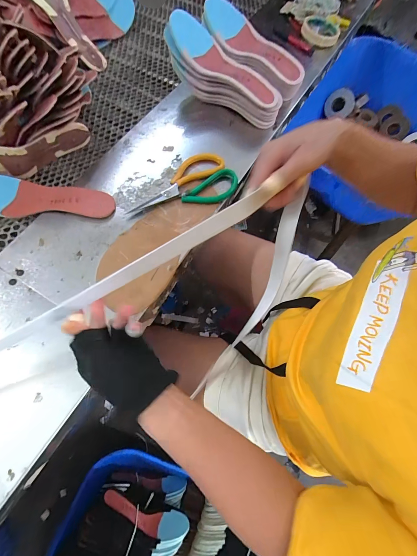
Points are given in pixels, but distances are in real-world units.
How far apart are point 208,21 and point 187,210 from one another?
35.0 cm

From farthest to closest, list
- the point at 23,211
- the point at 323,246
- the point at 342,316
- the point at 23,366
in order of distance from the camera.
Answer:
the point at 323,246 → the point at 23,211 → the point at 23,366 → the point at 342,316

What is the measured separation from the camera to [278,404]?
1.267 feet

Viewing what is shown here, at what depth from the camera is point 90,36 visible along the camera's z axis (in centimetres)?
58.2

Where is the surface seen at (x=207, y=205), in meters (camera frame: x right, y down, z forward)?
(-0.001, -0.120, 0.430)

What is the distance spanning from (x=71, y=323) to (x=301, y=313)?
316 mm

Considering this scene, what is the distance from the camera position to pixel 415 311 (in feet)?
0.669

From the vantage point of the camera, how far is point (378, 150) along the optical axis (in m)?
0.313

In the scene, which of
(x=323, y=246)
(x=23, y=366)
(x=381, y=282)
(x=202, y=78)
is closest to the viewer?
(x=381, y=282)

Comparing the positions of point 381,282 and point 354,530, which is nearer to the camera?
point 354,530

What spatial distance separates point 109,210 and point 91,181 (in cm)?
9.0

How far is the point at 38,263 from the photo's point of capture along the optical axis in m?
0.381

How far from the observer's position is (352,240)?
120.2cm

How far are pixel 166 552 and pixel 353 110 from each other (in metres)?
1.335

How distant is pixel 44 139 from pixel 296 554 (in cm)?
62.7

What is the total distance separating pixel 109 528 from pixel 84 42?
1098 millimetres

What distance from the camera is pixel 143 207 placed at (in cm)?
41.9

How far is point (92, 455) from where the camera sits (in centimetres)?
93.9

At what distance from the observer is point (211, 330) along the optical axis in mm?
1058

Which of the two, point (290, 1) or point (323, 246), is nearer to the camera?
point (290, 1)

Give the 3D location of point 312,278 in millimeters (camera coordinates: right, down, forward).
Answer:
(195, 1, 482)

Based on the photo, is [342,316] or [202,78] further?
[202,78]

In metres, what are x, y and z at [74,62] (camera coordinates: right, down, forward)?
(-0.213, -0.343, 0.418)
